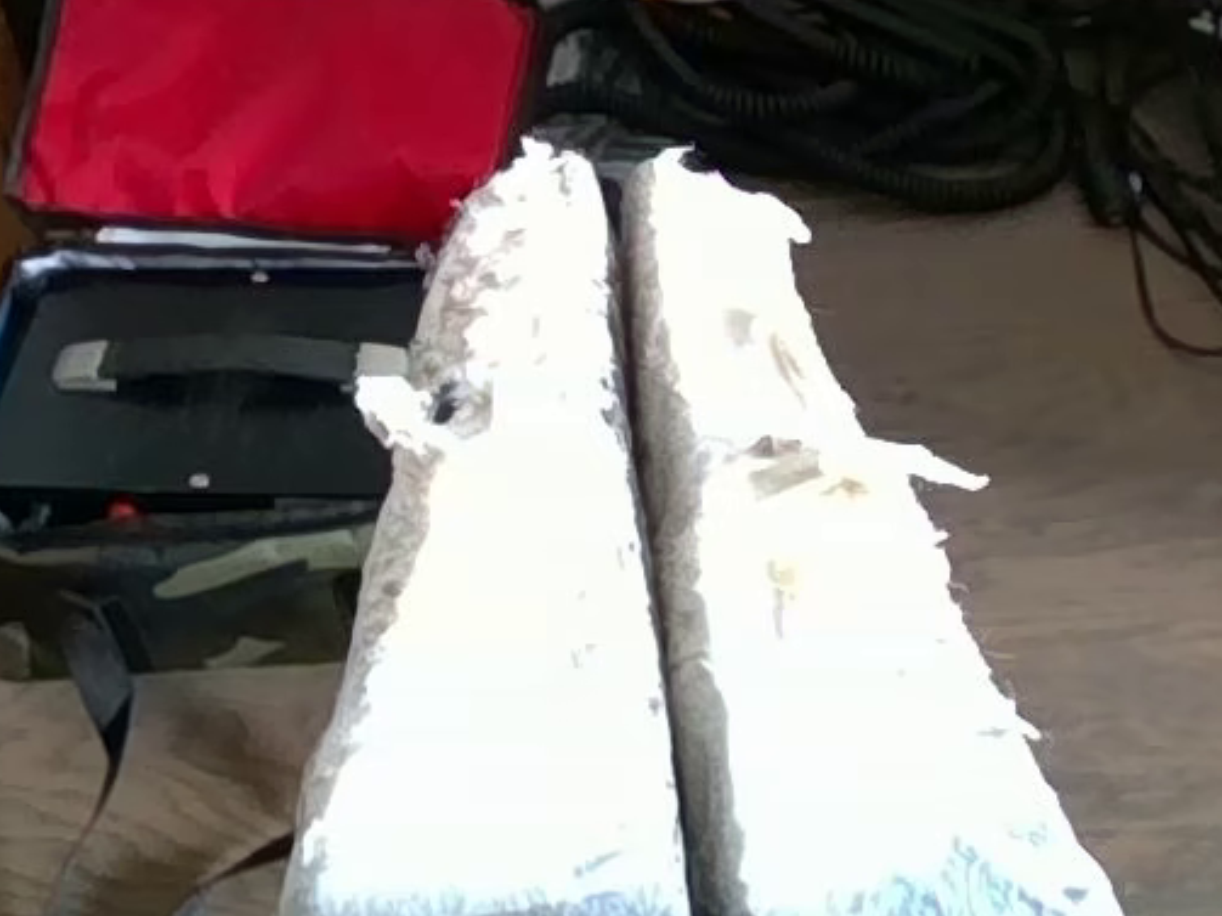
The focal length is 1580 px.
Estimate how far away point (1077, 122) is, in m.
1.101
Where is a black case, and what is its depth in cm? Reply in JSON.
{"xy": [161, 472], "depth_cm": 79.7}
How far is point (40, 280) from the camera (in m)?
0.906
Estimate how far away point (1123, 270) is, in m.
1.022
